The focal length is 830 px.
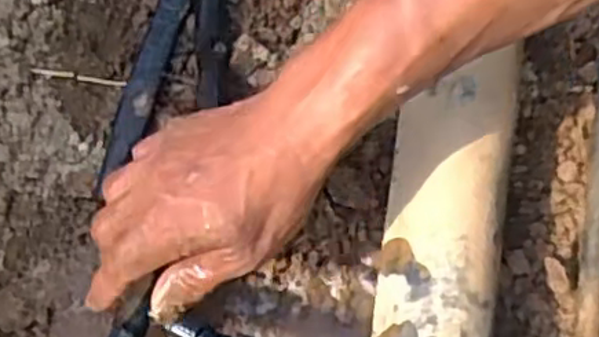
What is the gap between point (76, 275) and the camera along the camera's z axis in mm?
562

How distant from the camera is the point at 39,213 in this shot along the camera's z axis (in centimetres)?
58.0

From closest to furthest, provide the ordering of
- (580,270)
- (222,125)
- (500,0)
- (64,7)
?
(500,0) < (222,125) < (580,270) < (64,7)

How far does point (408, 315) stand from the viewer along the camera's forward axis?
48.9 centimetres

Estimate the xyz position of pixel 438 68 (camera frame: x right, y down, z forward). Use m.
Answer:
(0.069, -0.050, 0.411)

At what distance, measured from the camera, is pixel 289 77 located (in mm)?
432

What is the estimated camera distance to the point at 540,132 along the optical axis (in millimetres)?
592

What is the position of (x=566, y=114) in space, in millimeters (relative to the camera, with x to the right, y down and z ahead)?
(190, -38, 592)

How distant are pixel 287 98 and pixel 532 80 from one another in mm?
257

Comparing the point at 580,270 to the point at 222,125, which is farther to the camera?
the point at 580,270

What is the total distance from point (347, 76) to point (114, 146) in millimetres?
226

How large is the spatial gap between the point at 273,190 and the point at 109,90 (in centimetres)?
22.2

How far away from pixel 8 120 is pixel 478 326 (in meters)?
0.348

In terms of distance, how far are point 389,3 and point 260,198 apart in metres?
0.118

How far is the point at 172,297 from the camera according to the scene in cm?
46.6

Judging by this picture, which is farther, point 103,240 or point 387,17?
point 103,240

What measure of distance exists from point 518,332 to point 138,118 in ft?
0.983

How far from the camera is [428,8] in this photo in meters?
0.392

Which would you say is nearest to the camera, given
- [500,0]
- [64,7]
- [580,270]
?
[500,0]

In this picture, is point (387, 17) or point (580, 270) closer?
point (387, 17)

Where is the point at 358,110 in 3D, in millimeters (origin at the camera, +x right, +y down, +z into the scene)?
(29, -29, 413)

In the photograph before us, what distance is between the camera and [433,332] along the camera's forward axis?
48.2cm

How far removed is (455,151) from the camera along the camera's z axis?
20.68 inches
